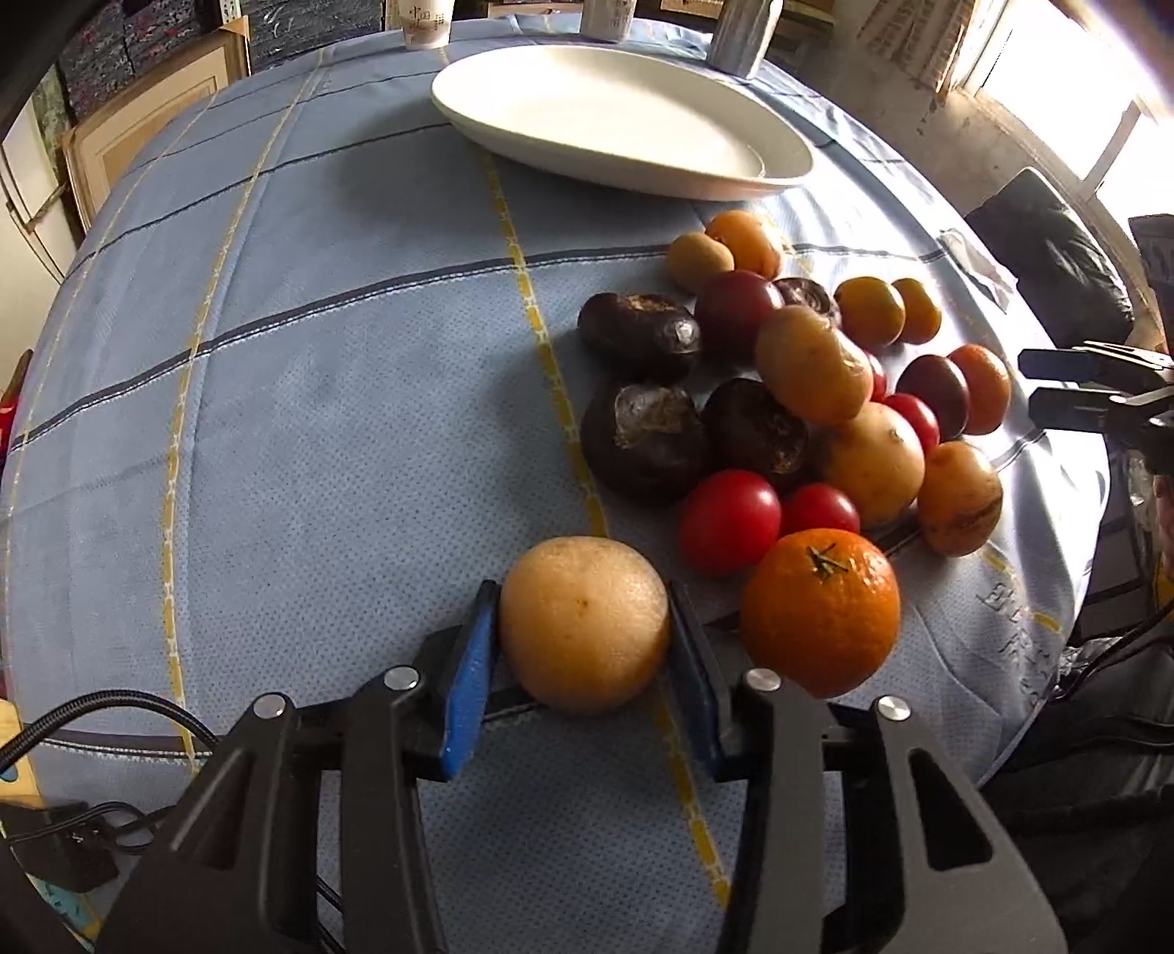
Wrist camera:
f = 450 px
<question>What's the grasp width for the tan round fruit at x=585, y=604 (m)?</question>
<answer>0.039</answer>
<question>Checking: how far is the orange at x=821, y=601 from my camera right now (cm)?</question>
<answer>9.0</answer>
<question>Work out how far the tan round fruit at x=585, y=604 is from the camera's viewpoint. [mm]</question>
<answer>96</answer>
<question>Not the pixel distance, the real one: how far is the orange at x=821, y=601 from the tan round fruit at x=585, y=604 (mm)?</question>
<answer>54</answer>
